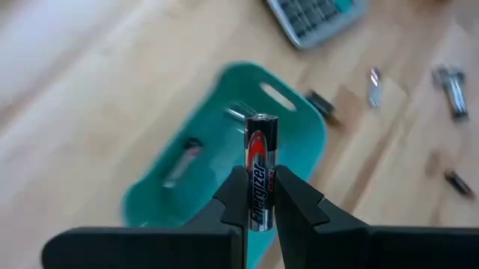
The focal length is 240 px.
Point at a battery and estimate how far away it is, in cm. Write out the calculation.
Pixel: (262, 122)
Opposite edges: (247, 172), (274, 172)
Size in the image = 274 − 247 = 27 px
Real size ≈ 1.0 cm
Distance from the camera = focal length × real size / size in the image = 240 × 1.0 / 27 = 8.9 cm
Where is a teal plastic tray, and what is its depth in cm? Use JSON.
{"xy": [160, 206], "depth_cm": 21.7}
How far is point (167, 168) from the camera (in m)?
0.224
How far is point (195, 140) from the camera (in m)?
0.233
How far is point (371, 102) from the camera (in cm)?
28.8
